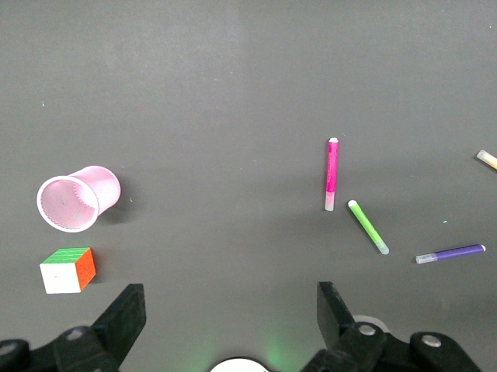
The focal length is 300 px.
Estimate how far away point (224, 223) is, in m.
0.563
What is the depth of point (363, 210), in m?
0.560
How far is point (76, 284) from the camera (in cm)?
52.7
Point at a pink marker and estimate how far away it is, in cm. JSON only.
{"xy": [332, 175], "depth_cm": 53.1}
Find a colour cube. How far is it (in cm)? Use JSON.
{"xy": [68, 270], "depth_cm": 52.0}
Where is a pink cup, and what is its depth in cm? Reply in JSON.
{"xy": [78, 198], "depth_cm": 51.8}
